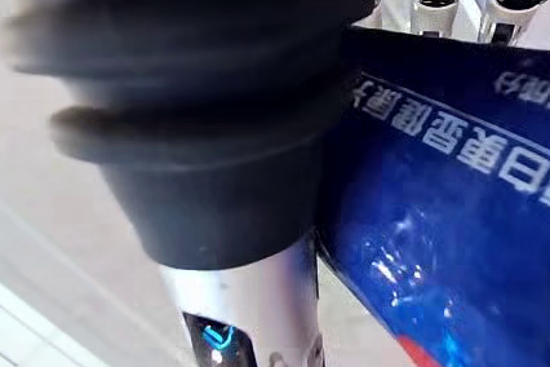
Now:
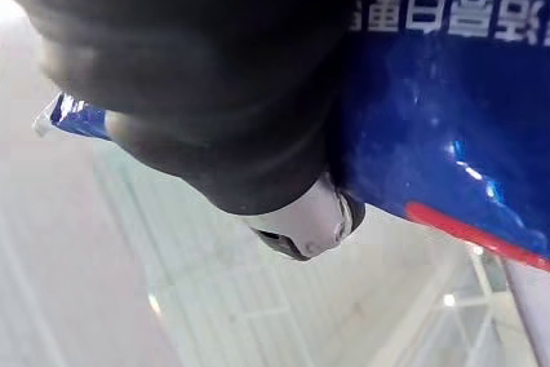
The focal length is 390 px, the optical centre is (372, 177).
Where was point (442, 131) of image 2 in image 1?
moved
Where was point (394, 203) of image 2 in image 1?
on the gripper
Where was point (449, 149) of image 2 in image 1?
moved
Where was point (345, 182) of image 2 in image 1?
on the gripper
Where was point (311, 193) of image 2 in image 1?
moved
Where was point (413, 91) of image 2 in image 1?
moved
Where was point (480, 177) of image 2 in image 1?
moved
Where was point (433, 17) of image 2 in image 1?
moved
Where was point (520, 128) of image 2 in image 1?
moved
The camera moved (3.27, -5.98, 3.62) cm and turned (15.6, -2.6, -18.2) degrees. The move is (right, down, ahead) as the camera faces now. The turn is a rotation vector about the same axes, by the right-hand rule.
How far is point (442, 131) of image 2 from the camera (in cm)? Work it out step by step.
In image 1: it moved, so can't triangulate
Depth by eye ≈ 6.4 cm
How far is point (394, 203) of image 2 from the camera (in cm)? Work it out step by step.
In image 1: it moves with the camera, so can't triangulate
Depth by eye ≈ 7.7 cm
